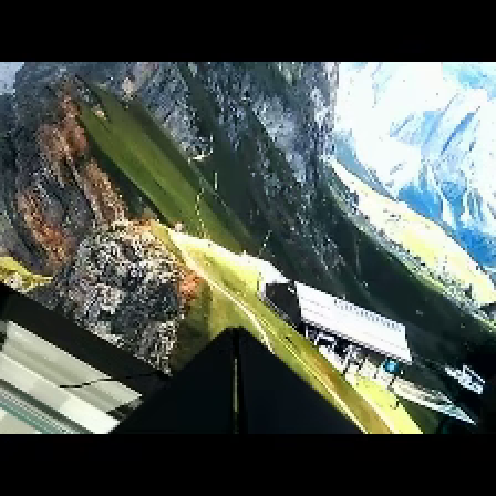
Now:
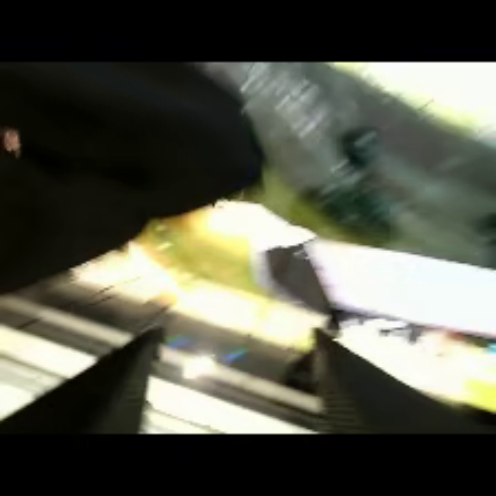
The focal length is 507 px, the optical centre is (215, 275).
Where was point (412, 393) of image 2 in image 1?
on the gripper
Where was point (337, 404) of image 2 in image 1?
on the gripper
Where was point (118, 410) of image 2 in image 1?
on the gripper
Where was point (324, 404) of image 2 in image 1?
on the gripper
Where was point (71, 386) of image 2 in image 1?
on the gripper
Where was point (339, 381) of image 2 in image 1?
on the gripper
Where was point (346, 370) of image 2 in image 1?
on the gripper
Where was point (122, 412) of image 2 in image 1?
on the gripper
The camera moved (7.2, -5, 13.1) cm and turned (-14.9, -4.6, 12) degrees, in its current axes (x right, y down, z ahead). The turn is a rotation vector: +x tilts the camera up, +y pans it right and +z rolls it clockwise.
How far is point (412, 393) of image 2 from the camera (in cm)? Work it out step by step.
Same point in image 1: it moves with the camera, so can't triangulate
Depth ≈ 11.7 cm
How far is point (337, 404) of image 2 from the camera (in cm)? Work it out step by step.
Same point in image 1: it moves with the camera, so can't triangulate
Depth ≈ 13.6 cm
